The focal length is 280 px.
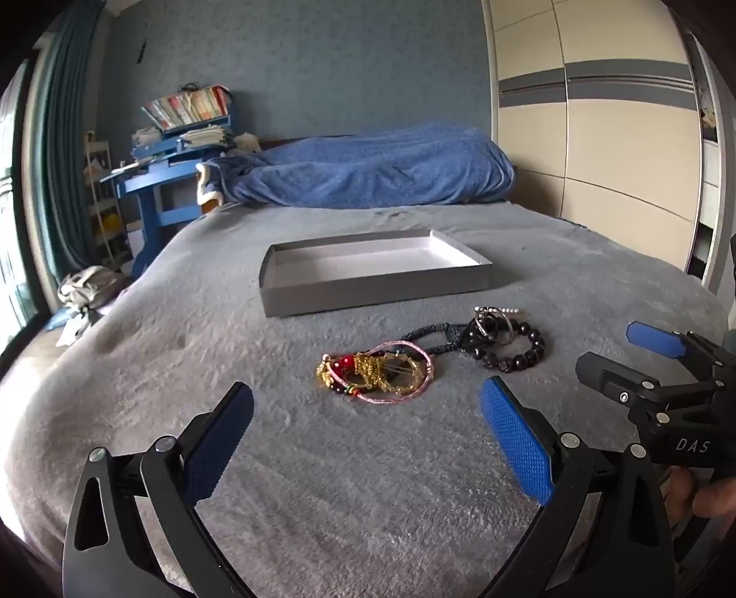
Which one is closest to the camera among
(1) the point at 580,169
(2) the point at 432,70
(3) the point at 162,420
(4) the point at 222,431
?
(4) the point at 222,431

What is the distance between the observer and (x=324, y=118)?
1599 mm

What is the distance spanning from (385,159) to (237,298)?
3.433 ft

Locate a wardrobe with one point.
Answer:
(621, 138)

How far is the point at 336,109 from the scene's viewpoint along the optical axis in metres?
1.581

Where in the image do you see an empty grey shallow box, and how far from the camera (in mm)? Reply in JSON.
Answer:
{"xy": [368, 290], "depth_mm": 317}

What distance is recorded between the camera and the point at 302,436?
0.553 ft

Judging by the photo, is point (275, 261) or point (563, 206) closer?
point (275, 261)

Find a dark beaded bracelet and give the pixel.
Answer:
[515, 352]

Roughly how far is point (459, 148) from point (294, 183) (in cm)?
73.8

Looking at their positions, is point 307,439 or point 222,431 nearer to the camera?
point 222,431

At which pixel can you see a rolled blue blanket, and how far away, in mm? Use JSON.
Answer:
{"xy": [377, 170], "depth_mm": 1090}

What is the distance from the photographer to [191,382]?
0.685 ft

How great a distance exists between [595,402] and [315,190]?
112.7cm

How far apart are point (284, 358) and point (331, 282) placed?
0.321 ft

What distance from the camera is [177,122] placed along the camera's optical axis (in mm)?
1204

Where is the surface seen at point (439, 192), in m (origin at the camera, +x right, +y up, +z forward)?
(0.290, 0.461, 1.080)

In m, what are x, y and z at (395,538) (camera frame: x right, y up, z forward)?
(0.014, -0.116, 0.104)

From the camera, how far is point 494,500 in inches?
4.57

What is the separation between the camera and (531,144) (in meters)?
1.477

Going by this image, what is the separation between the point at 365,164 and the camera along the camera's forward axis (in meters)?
1.103
